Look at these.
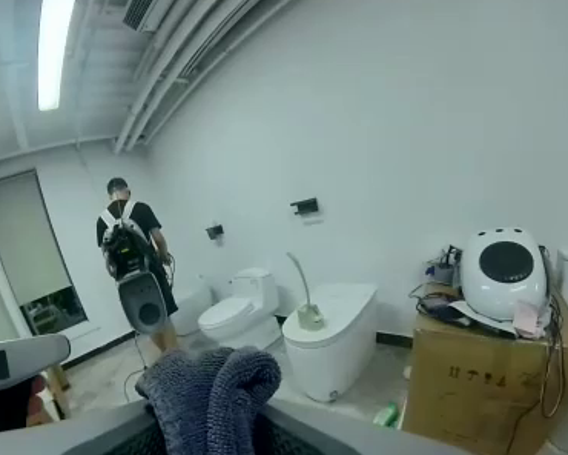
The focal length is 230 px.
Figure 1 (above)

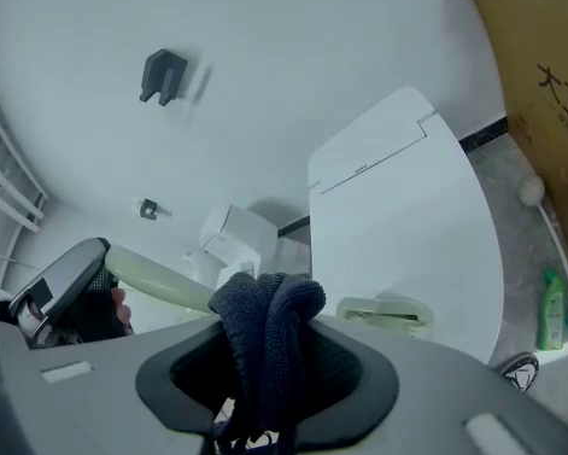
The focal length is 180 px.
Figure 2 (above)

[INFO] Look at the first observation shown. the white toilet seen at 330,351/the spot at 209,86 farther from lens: The spot at 209,86
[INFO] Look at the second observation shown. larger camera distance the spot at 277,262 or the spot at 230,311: The spot at 277,262
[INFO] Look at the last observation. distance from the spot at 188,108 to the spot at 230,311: 0.78 m
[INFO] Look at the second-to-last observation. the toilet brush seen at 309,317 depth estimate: 1.17 m
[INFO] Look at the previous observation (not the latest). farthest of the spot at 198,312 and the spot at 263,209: The spot at 198,312
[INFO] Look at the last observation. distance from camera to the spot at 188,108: 0.57 m
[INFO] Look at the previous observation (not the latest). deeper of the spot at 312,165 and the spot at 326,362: The spot at 312,165
